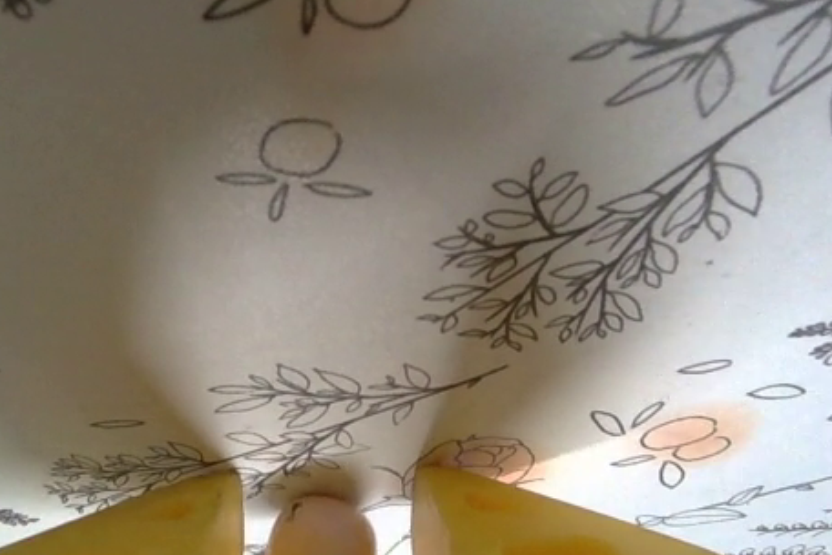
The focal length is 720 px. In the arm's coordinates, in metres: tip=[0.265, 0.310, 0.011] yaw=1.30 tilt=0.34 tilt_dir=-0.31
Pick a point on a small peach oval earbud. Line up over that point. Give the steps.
Small peach oval earbud: at (322, 546)
Going straight down, the gripper lands at: (326, 499)
Gap right in the image ~ -0.001 m
Gap up in the image ~ 0.004 m
Image right, in the arm's axes = (cos(yaw), sin(yaw)) = (cos(1.30), sin(1.30)) = (0.267, 0.964)
Image up, in the arm's axes = (-sin(yaw), cos(yaw)) = (-0.964, 0.267)
Move = gap right * image right + gap up * image up = -0.001 * (0.267, 0.964) + 0.004 * (-0.964, 0.267) = (-0.004, 0.000) m
Goal = tip + move = (0.265, 0.310) + (-0.004, 0.000) = (0.261, 0.310) m
Length of the move = sqrt((-0.004)**2 + 0.000**2) = 0.004 m
Lined up before the move (within 0.02 m)? 0.004 < 0.02, so yes
